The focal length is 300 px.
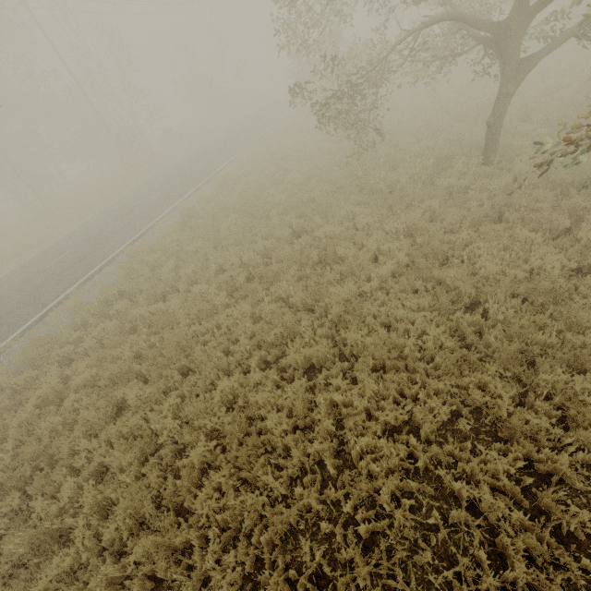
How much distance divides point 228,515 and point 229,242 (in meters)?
8.31

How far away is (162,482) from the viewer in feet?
17.6

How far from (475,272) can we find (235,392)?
19.5ft

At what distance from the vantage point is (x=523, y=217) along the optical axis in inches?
297

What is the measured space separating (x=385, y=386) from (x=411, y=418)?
64 cm

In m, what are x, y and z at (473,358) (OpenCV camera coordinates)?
(3.14, 1.12, 5.21)

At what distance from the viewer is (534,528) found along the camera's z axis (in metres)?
3.52

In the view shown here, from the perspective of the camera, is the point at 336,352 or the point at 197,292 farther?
the point at 197,292

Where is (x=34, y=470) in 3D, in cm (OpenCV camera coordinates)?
(-550, 369, 623)

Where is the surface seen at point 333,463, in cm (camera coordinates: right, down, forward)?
(61, 267, 471)

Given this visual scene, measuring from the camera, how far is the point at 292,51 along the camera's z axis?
20.8 metres

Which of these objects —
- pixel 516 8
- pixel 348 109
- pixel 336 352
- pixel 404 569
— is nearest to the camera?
pixel 404 569

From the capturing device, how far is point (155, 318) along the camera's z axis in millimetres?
8305

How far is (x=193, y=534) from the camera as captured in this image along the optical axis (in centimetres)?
437

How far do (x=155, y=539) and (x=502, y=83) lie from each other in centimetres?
1301

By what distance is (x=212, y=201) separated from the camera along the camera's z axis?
14883 mm

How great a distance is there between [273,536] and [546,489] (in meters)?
3.56

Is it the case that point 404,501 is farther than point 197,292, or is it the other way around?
point 197,292

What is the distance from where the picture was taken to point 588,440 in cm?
396

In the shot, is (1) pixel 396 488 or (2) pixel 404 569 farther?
(1) pixel 396 488

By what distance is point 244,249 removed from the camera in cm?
1023

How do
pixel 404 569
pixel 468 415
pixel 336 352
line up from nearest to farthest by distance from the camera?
pixel 404 569 → pixel 468 415 → pixel 336 352

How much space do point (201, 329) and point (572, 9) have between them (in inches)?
1089
